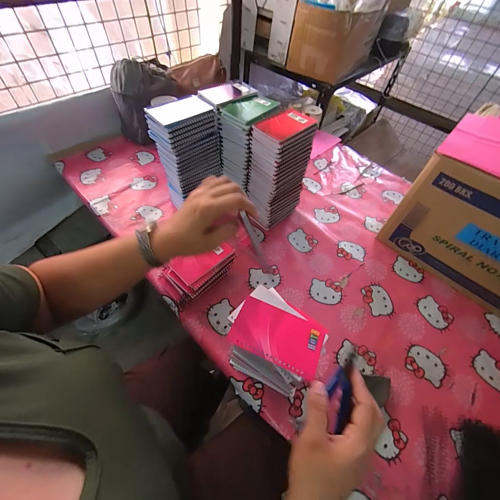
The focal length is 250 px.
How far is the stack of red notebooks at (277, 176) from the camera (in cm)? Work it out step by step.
Edges: (291, 108), (262, 228)
Real span ~ 32.8 cm
Span in pixels = sqrt((291 - 262)**2 + (228 - 108)**2) = 123 px
Depth = focal length * real span / span in pixels = 250 * 32.8 / 123 = 66.7 cm
